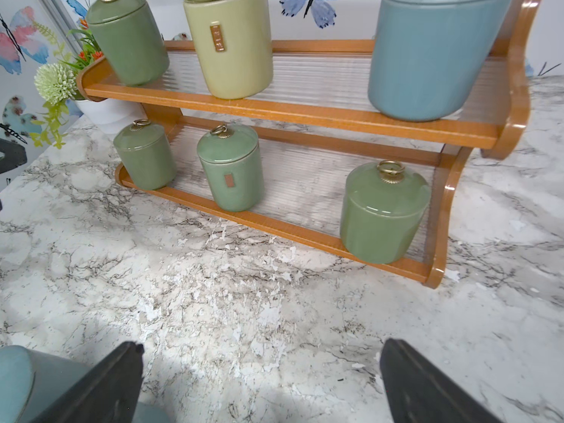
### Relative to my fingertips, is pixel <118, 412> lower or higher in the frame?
Lower

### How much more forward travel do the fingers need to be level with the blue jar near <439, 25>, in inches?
4.9 inches

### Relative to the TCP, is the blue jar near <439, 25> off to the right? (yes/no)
Yes

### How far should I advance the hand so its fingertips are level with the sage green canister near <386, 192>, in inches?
6.2 inches

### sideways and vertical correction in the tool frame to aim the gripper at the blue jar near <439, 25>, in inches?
4.2 inches right; 4.5 inches up

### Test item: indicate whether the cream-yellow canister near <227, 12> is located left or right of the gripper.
Left

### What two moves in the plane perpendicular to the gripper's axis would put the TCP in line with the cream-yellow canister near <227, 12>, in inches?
1.2 inches left; 5.2 inches up

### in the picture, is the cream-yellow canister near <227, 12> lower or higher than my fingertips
Higher

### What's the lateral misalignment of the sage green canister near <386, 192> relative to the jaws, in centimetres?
11.5 centimetres right

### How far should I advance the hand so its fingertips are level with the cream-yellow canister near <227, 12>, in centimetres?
20.3 centimetres

